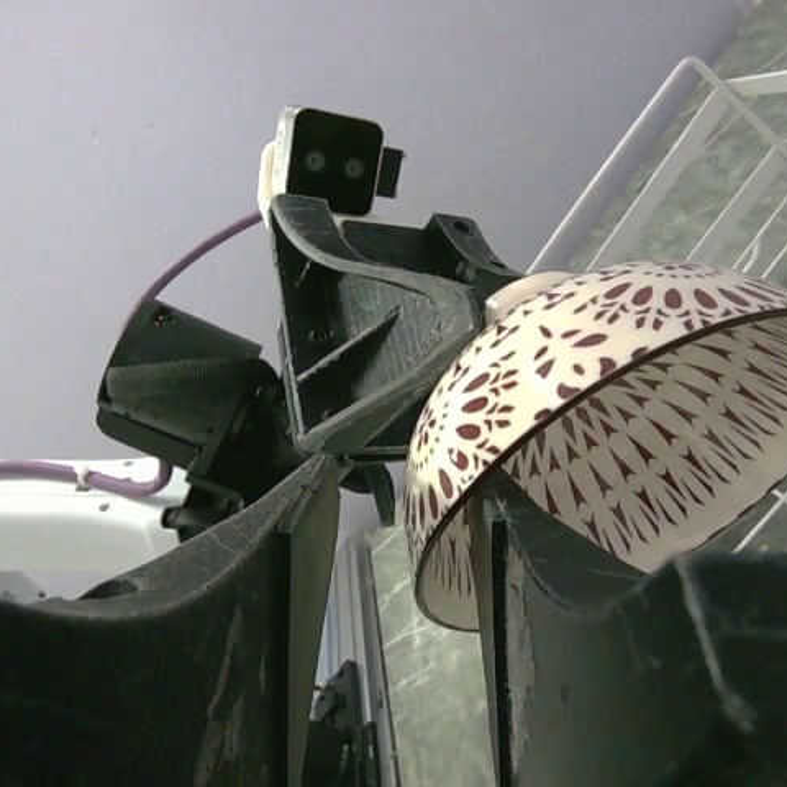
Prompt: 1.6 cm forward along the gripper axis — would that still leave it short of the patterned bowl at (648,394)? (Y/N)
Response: Y

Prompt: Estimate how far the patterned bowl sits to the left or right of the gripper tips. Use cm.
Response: Approximately 6.8 cm right.

